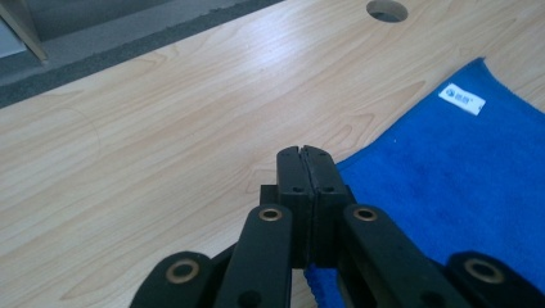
[request] Tell me if the spot at (354,245) is farther away than the spot at (247,117). True or false?
[reply] false
[request] Camera distance of the spot at (320,121)?
[reply] Looks like 0.238 metres.
[request] Does the spot at (354,279) lie farther from the camera than the spot at (246,190)? True or false?
[reply] false
[request] Depth difference? the spot at (100,66) vs. the spot at (275,77).
[reply] 0.840 metres behind.
[request] Estimate the real-world distance between the spot at (275,77) and the spot at (320,121).
[reply] It's about 0.065 metres.
